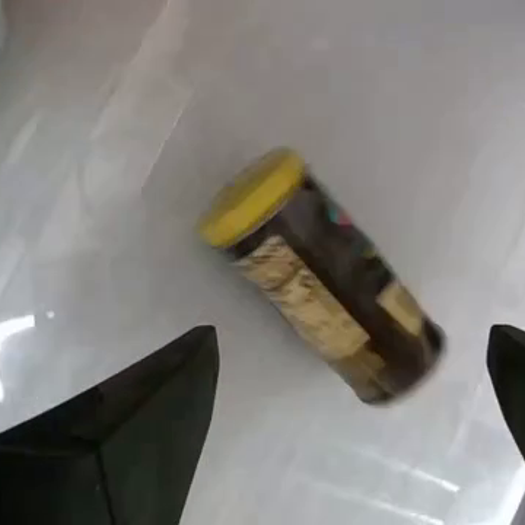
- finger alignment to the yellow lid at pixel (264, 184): Left 2.6 cm, up 2.5 cm
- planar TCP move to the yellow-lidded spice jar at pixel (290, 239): Left 1.7 cm, up 0.7 cm
